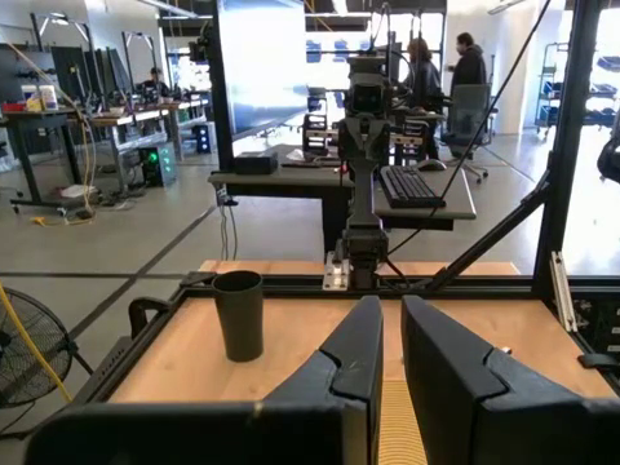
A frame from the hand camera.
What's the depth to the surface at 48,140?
4.50 metres, roughly.

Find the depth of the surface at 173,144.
Around 5.43 metres.

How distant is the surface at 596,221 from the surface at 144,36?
I'd say 5.16 metres.

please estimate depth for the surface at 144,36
Its depth is about 5.09 metres.

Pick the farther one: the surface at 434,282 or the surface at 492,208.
It would be the surface at 492,208.

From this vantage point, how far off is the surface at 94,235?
That's 3.52 metres.

